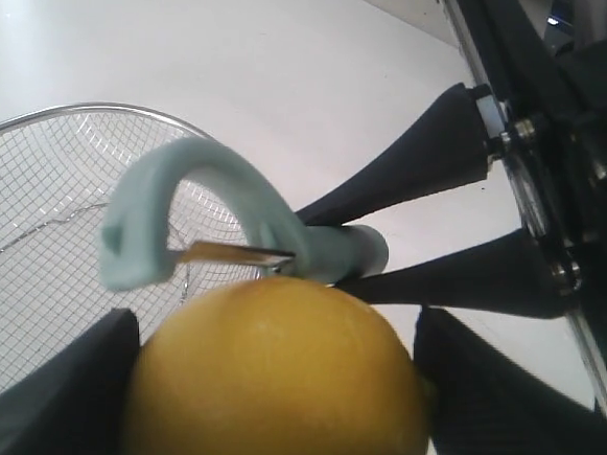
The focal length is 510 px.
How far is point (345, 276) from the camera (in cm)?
16.2
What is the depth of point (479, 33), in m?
0.141
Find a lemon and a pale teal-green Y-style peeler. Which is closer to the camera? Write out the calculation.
Lemon: pixel (274, 379), depth ~ 8.8 cm
Pale teal-green Y-style peeler: pixel (329, 255), depth ~ 15.2 cm
Depths: 8.8 < 15.2
Closer to the camera: lemon
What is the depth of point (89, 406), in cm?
9.0
